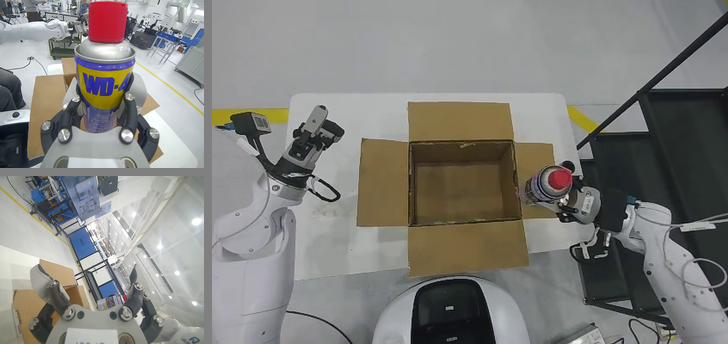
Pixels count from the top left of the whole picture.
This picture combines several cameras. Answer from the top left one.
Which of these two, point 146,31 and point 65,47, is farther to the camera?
point 146,31

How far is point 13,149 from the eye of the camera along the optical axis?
50.2cm

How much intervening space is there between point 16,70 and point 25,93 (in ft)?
1.951

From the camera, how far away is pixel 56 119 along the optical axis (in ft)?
0.255

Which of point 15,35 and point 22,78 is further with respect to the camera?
point 22,78

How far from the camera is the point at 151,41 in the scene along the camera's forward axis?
3.576 metres

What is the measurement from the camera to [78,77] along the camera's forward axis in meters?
0.088

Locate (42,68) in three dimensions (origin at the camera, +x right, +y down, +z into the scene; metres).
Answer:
(-1.111, -0.276, 1.471)

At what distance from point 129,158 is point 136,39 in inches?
179.72

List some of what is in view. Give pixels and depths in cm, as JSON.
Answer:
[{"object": "spray can", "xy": [104, 68], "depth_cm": 6.8}, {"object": "red cap", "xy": [106, 22], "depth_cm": 6.1}]

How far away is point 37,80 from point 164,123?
2.358ft

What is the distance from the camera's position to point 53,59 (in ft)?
5.742

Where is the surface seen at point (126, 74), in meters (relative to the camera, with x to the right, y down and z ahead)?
(0.022, -0.009, 0.078)

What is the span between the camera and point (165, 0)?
396.3 centimetres

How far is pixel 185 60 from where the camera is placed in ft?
8.228

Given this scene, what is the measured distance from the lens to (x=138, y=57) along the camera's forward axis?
9.946 ft

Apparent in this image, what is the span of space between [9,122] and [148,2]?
7472 mm

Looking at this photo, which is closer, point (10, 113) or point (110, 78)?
point (110, 78)
